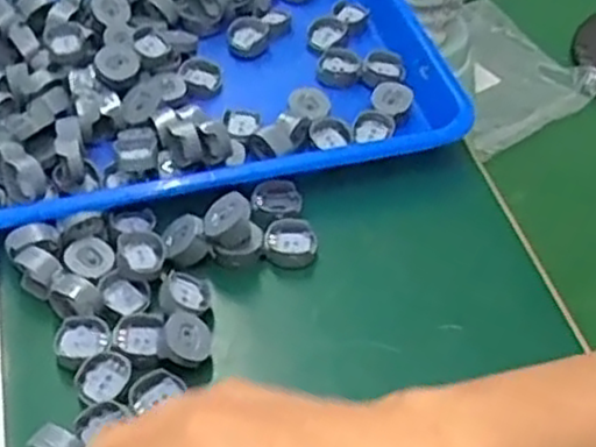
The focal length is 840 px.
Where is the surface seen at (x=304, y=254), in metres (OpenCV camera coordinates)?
(0.003, 0.017, 0.467)

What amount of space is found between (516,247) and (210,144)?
184mm

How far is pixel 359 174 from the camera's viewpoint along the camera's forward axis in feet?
1.695

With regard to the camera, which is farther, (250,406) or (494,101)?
(494,101)

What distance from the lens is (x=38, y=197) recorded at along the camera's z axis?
475 mm

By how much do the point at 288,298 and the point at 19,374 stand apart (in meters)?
0.146

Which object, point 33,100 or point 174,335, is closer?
point 174,335

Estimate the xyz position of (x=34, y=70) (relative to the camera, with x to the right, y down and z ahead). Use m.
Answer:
(-0.170, -0.099, 0.540)

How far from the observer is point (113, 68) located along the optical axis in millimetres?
528

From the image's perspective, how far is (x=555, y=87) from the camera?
5.452 ft

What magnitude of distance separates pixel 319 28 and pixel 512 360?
27.9cm

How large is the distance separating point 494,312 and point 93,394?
214 millimetres

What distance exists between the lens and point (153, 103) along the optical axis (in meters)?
0.525

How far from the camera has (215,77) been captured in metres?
0.563

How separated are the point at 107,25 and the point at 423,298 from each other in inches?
11.05

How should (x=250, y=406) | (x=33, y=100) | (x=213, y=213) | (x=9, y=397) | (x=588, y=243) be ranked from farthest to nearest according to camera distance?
(x=588, y=243), (x=33, y=100), (x=213, y=213), (x=9, y=397), (x=250, y=406)

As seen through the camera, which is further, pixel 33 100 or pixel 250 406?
pixel 33 100

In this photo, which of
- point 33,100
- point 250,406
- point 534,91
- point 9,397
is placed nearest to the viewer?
point 250,406

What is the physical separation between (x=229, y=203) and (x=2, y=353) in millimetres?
142

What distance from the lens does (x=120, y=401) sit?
0.396 meters

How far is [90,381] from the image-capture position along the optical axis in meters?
0.412

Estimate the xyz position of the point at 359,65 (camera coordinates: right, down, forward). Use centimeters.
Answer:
(4.0, -10.4, 56.5)

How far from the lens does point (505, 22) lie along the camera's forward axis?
68.16 inches
